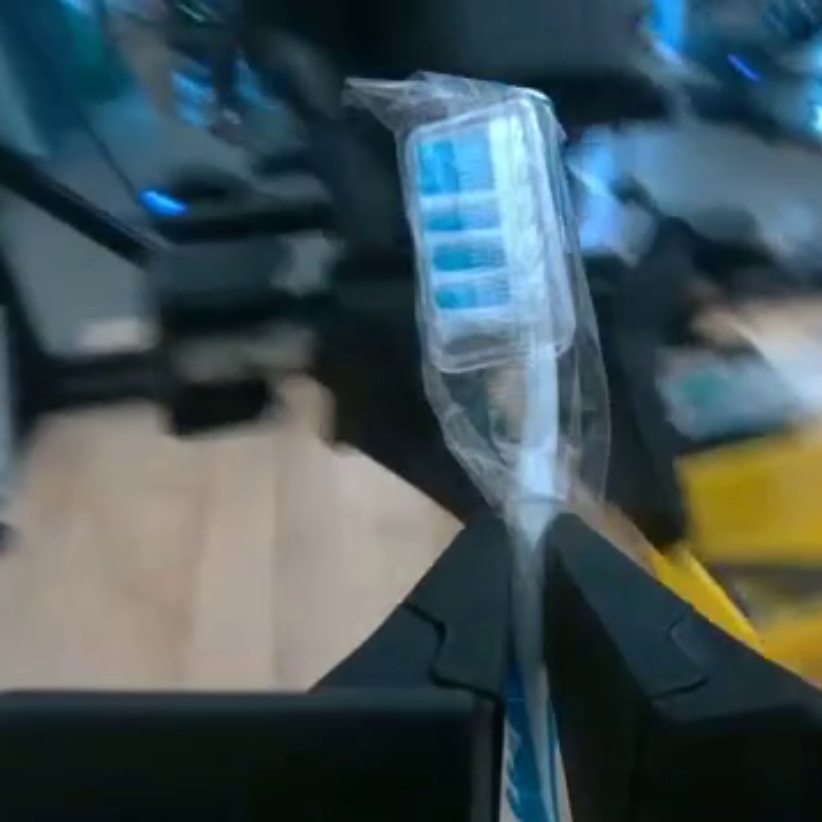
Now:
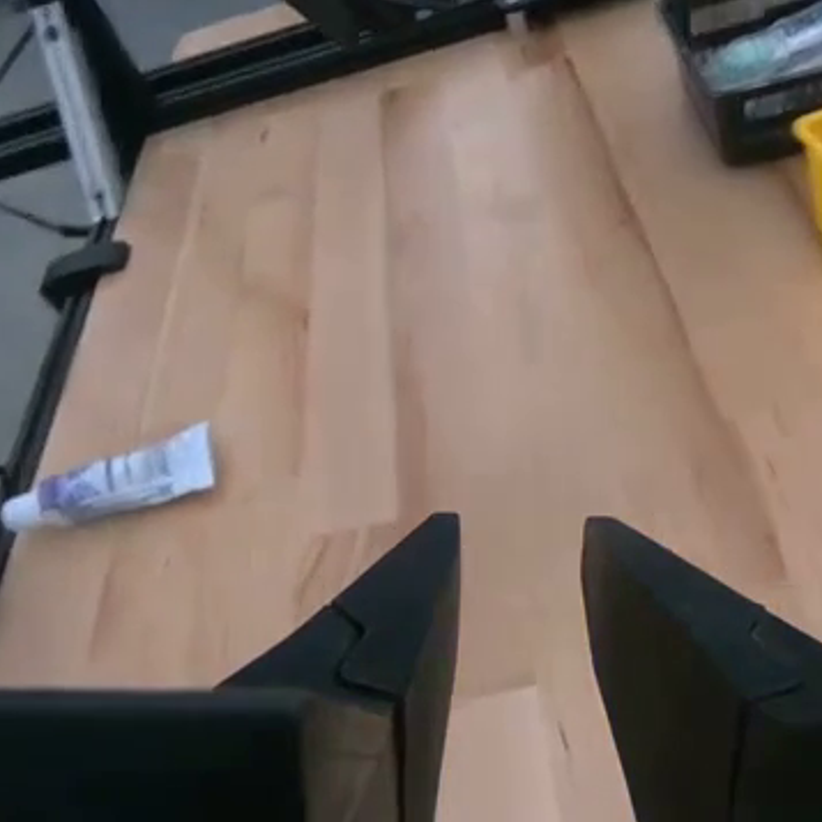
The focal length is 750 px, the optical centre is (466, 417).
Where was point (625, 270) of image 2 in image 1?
hidden
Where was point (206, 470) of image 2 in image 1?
hidden
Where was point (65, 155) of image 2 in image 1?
out of view
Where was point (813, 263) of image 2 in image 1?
hidden
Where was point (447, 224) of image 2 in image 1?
[335, 538]
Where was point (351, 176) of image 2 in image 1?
[246, 480]
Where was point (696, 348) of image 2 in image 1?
hidden
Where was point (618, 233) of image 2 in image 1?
hidden
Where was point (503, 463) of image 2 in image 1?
hidden
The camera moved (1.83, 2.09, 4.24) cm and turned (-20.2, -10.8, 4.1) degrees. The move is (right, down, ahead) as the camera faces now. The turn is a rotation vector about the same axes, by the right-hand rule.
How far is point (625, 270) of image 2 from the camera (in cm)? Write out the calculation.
Match in image 1: hidden, so can't triangulate
Depth by eye: about 37.3 cm
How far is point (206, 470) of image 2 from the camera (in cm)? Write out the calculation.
Match in image 1: hidden, so can't triangulate
Depth by eye: about 34.6 cm
